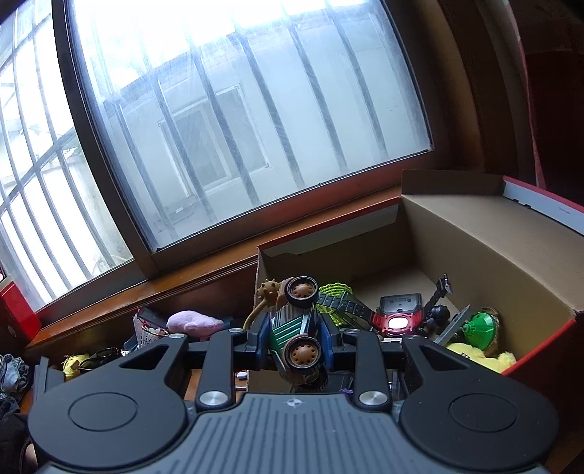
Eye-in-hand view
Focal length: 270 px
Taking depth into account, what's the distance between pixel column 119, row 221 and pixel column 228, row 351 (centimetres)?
53.9cm

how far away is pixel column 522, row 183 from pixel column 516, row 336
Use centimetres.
33.1cm or so.

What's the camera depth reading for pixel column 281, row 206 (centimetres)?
51.9cm, roughly.

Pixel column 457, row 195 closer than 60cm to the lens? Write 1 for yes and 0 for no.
1

